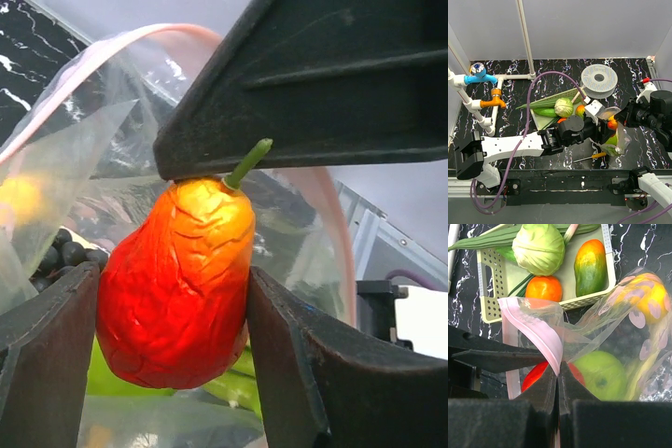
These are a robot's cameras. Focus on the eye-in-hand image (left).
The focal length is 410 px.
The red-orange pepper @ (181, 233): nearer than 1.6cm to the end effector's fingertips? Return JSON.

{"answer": false}

